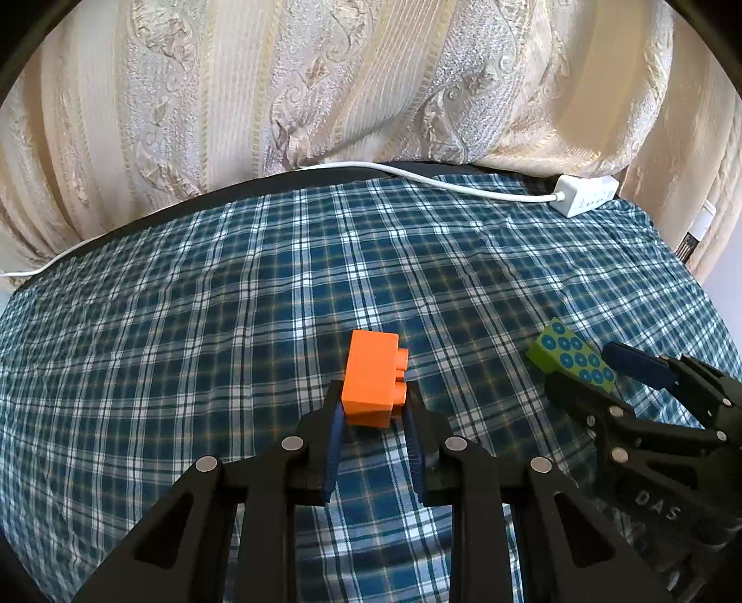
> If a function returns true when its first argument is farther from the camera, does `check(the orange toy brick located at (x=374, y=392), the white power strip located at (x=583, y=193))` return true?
no
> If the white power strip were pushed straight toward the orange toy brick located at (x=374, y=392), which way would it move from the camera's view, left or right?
left
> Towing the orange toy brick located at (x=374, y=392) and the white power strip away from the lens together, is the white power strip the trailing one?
no
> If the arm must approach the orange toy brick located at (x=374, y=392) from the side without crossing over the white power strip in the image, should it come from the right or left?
left
